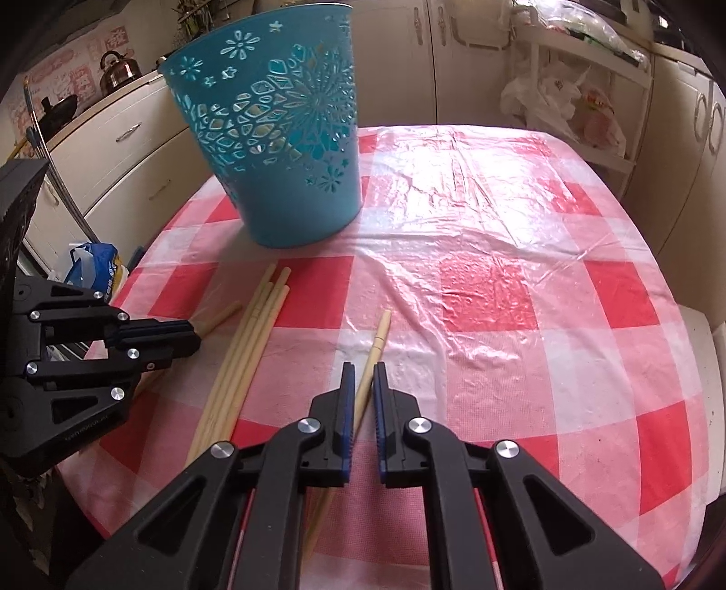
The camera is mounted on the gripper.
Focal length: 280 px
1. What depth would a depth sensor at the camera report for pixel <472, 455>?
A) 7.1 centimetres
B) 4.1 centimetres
A)
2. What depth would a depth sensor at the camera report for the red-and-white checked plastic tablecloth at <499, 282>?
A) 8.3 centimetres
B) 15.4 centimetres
B)
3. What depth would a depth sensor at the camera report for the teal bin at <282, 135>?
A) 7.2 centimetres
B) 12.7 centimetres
B)
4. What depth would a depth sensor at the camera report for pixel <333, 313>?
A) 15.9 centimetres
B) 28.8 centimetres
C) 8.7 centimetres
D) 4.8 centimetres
A)
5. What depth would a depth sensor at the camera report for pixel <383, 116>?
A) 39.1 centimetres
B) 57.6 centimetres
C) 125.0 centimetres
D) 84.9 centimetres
D)
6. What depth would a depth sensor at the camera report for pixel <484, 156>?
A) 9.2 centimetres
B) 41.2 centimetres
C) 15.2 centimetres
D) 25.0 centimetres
D)
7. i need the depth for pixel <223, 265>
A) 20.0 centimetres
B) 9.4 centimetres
A)
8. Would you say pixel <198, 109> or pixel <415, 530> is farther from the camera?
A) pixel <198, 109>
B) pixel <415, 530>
A)
